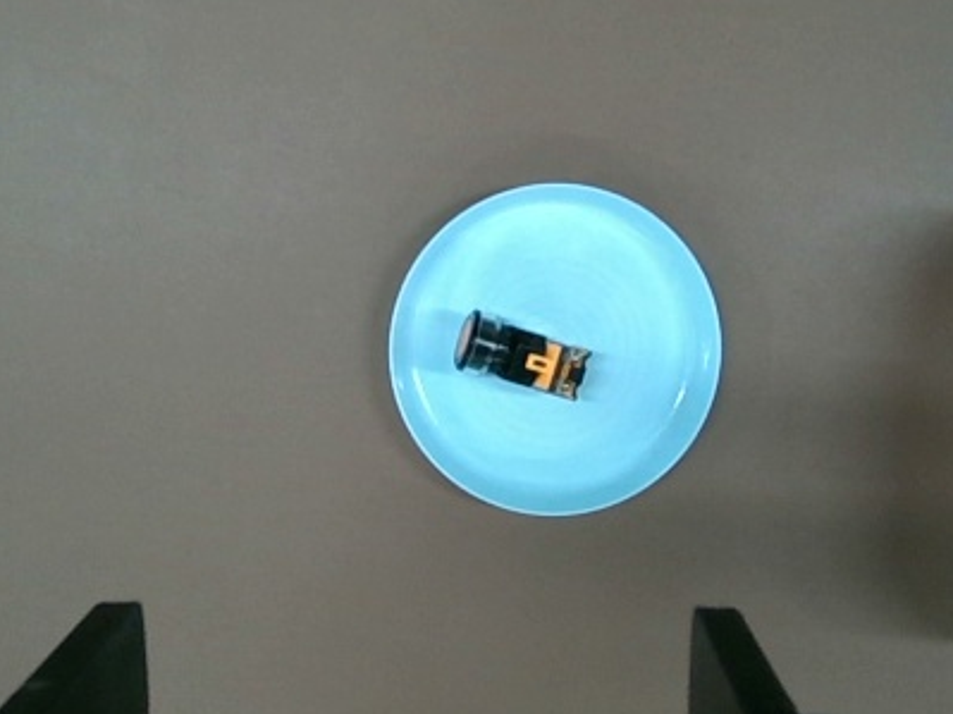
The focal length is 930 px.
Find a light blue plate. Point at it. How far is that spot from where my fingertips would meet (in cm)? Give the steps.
Where the fingertips would meet: at (417, 658), depth ≈ 16.4 cm
Light blue plate: at (576, 263), depth ≈ 52.7 cm
Forward = object depth - fingertip depth = 52.7 - 16.4 = 36.3 cm
Right of the fingertips ≈ 6.8 cm
Down from the fingertips ≈ -8.8 cm
Straight-line distance = sqrt(forward^2 + right^2 + down^2) = sqrt(36.3^2 + 6.8^2 + (-8.8)^2) = 38.0 cm
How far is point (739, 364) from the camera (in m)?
0.54
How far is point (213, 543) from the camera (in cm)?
52.9
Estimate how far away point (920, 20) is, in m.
0.53
